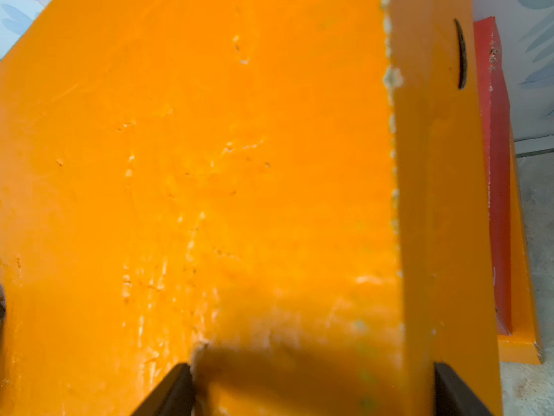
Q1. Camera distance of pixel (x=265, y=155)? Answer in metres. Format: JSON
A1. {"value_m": 0.082}

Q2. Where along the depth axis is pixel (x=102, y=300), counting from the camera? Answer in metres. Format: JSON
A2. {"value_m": 0.145}

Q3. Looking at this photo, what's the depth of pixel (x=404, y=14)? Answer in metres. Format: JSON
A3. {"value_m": 0.064}

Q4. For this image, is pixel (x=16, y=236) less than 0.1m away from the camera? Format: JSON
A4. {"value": false}

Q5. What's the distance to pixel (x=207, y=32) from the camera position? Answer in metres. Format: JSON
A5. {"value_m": 0.096}

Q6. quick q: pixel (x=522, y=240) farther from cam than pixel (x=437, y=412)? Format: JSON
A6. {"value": true}

